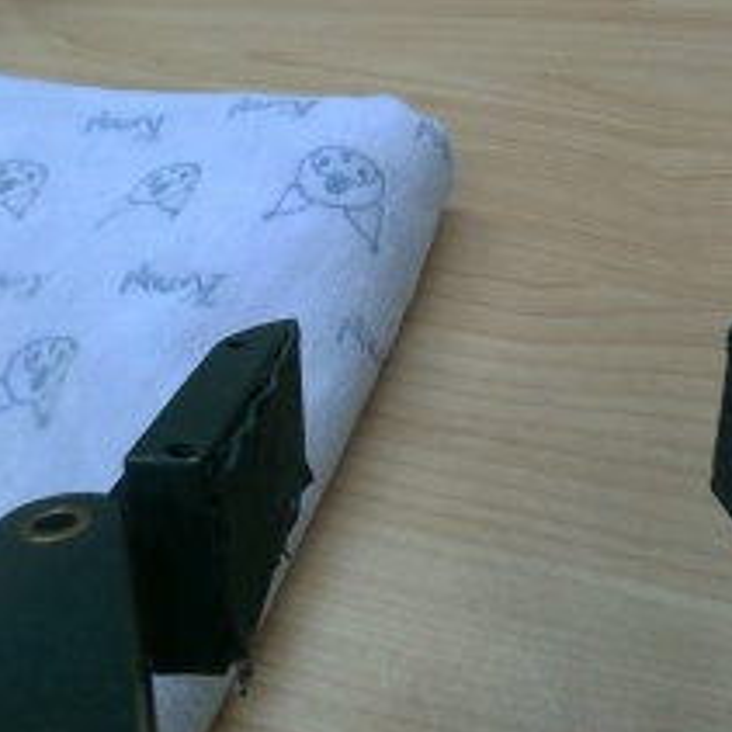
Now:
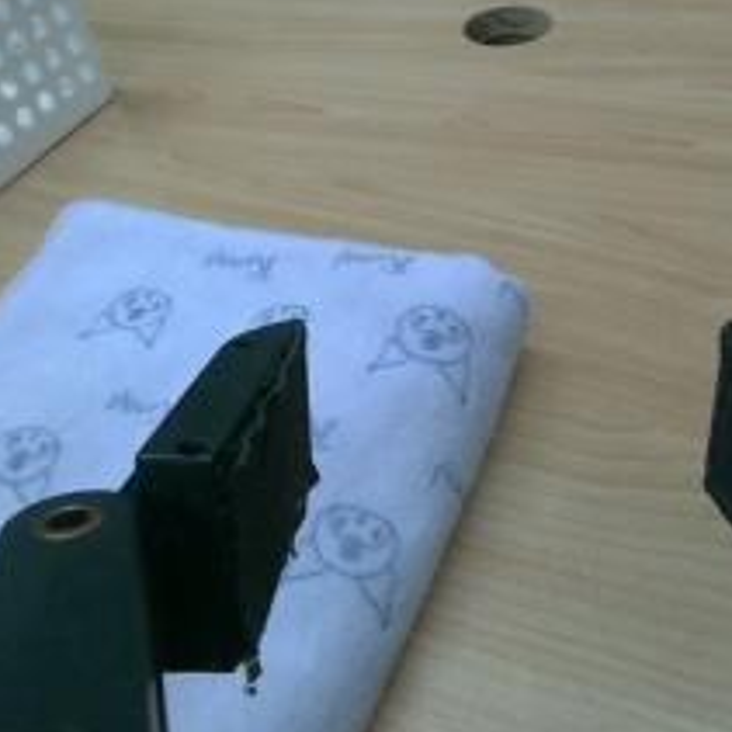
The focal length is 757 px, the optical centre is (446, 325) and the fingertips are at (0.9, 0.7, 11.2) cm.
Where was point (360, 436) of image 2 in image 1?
[253, 289]
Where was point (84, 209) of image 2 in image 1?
out of view
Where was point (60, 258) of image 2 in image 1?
out of view
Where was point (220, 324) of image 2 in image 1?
[103, 189]
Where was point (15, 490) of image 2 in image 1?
out of view
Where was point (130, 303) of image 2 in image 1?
out of view
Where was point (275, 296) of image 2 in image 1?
[165, 157]
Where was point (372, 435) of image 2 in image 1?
[268, 287]
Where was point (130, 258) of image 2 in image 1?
[0, 128]
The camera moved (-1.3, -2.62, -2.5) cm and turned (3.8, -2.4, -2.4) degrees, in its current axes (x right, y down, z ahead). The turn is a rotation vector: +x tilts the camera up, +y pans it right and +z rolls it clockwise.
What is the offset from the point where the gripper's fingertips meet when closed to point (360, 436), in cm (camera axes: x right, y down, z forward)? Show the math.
In image 1: (253, 289)
Lens distortion: small
Without the rotation = (253, 289) rotated by (-3.8, 2.4, 2.4) degrees = (287, 332)
Shift in y = 332 - 436 = -104 px
Pixels from centre = 332 - 325 = 7 px
Depth = (focal length · move down - pixels from centre · move ahead) / shift = (757 · (-2.62) - 7 · (-2.5)) / (-104) = (-1983.34 - (-17.5)) / (-104) = -1965.84 / (-104) = 18.9 cm
Right of the camera = (x - centre x) · depth / focal length = (360 - 446) · 18.9 / 757 = -2.1 cm
Down from the camera = (y - centre y) · depth / focal length = (436 - 325) · 18.9 / 757 = 2.8 cm
Offset = (right, down, depth) - fingertips = (-2.1, 2.8, 18.9) - (0.9, 0.7, 11.2) = (-3.0, 2.1, 7.7) cm
Between the fingers? no
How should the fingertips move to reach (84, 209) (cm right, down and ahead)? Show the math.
In image 1: out of view, so can't triangulate
Depth by eye ≈ 27.2 cm
Right of the camera = (x - centre x) · depth / focal length = (84 - 446) · 27.2 / 757 = -13.0 cm
Down from the camera = (y - centre y) · depth / focal length = (209 - 325) · 27.2 / 757 = -4.2 cm
Offset = (right, down, depth) - fingertips = (-13.0, -4.2, 27.2) - (0.9, 0.7, 11.2) = (-13.9, -4.9, 16.0) cm
Between the fingers? no
